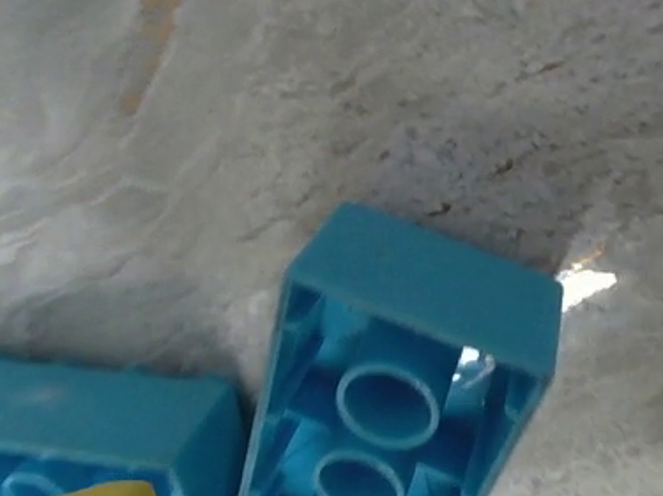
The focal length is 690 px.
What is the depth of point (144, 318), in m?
0.119
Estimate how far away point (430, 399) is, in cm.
8.2
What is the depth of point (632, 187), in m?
0.086
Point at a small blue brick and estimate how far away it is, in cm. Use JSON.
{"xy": [414, 343], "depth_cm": 8.3}
